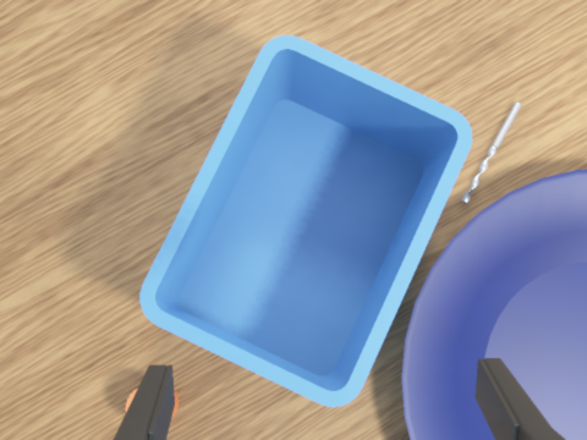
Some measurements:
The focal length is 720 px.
Is the bin at 307,220 less than 50 cm out from the lens? yep
Check whether the distance from the camera to pixel 465,94 exceeds 100 cm. nope
Report the point-to-point distance between pixel 328,120 and the bin at 307,220. About 5.4 cm.
Estimate the distance that separates pixel 75,157 and the plate at 561,311. It's about 26.4 cm.
How far does the plate at 561,311 lie from the point of view of this shot? It's roughly 37.0 cm from the lens.
